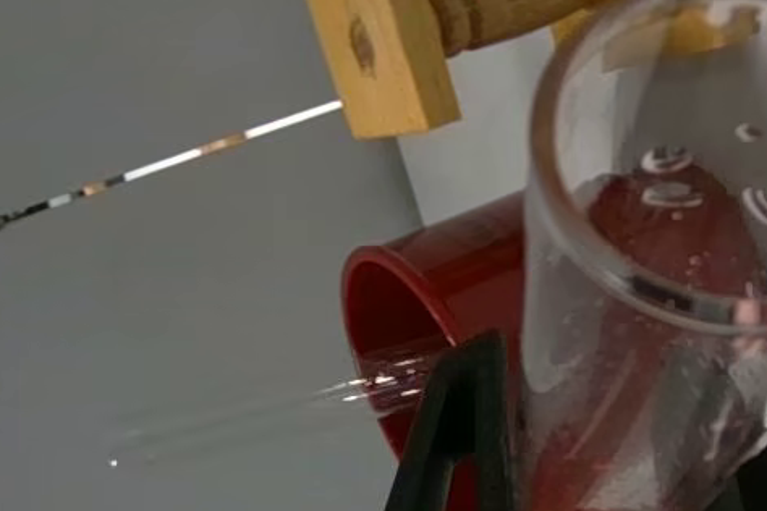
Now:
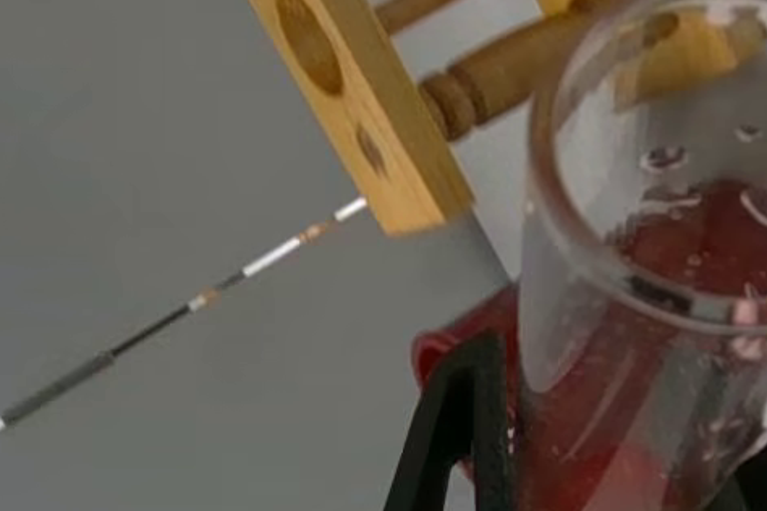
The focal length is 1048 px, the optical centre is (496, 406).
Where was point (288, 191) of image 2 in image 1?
[220, 91]
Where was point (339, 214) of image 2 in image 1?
[266, 125]
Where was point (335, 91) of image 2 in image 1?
out of view
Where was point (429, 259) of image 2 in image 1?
[349, 190]
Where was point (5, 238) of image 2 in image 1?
out of view
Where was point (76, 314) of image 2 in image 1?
out of view
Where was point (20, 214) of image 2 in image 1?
out of view
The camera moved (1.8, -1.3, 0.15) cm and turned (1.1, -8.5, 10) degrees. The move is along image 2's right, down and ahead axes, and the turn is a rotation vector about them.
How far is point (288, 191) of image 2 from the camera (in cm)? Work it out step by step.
Match in image 1: (220, 91)
Lens distortion: small
Corrected for the turn = (220, 91) rotated by (-1.1, 8.5, -10) degrees = (335, 159)
Disparity in x = 335 − 288 = 47 px
Pixels from centre = 335 − 496 = -161 px
Depth = (focal length × move right − pixels from centre × move ahead) ÷ disparity = (1048 × 1.8 − (-161) × 0.15) ÷ 47 = (1886.4 − (-24.15)) ÷ 47 = 1910.55 ÷ 47 = 40.6 cm
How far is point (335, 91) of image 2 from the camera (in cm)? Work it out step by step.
Match in image 1: out of view, so can't triangulate
Estimated depth ≈ 20.8 cm
